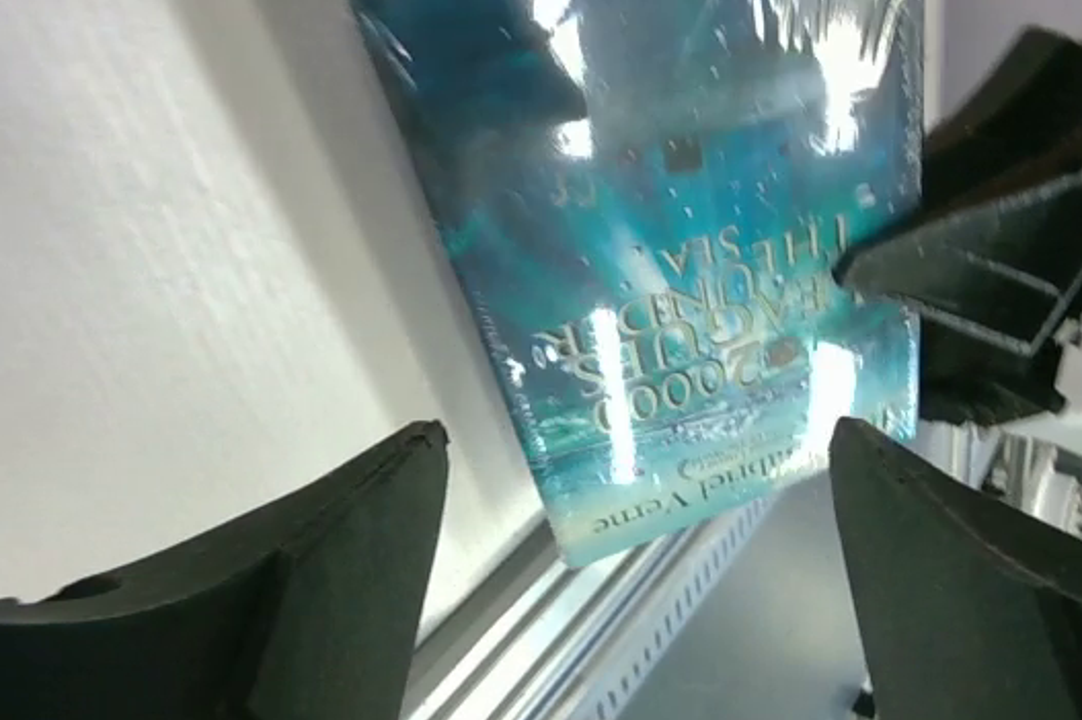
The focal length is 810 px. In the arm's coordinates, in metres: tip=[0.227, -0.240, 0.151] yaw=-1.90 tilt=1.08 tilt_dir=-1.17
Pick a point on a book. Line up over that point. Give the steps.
Book: at (653, 101)
Spot straight below the gripper: (246, 337)
Error right in the picture ≈ 0.071 m
Error up in the picture ≈ 0.064 m
Picture right, in the arm's axes = (cos(yaw), sin(yaw)) = (cos(-1.90), sin(-1.90)) = (-0.323, -0.946)
Picture up, in the arm's axes = (-sin(yaw), cos(yaw)) = (0.946, -0.323)
Move = error right * picture right + error up * picture up = 0.071 * (-0.323, -0.946) + 0.064 * (0.946, -0.323) = (0.038, -0.088) m
Target = tip + move = (0.227, -0.240) + (0.038, -0.088) = (0.265, -0.328) m
Length of the move = sqrt(0.038^2 + (-0.088)^2) = 0.096 m
Already lined up (within 0.02 m)? 0.096 >= 0.02, so no
